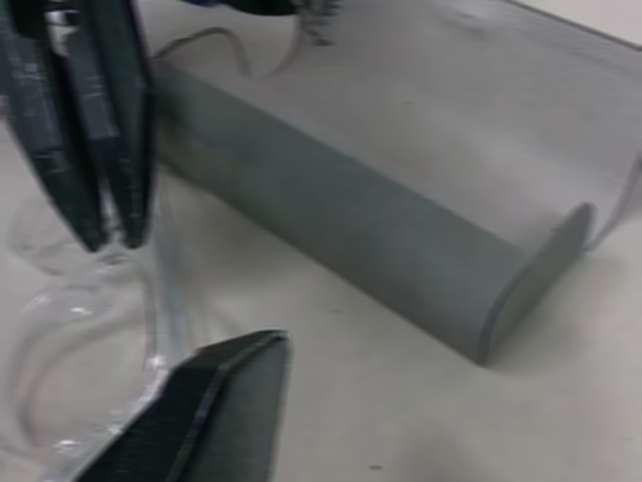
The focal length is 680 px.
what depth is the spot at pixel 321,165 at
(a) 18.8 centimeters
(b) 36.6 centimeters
(a)
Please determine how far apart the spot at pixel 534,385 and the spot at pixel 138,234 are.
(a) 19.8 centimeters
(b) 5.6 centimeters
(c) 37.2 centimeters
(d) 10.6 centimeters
(d)
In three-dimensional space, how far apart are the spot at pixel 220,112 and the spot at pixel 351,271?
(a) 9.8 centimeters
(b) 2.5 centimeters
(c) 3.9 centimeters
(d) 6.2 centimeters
(d)
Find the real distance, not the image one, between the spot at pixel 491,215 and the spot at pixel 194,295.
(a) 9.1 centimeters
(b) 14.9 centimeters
(a)
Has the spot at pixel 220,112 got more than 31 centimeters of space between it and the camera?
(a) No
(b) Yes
(a)
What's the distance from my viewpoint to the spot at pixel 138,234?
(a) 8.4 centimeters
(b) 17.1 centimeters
(b)
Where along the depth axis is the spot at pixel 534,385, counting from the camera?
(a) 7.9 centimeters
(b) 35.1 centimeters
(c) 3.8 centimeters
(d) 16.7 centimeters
(d)
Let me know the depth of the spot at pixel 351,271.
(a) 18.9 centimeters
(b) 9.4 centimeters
(a)
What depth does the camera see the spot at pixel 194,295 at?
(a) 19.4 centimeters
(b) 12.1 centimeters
(a)
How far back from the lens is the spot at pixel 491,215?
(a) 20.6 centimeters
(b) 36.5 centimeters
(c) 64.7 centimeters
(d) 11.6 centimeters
(a)
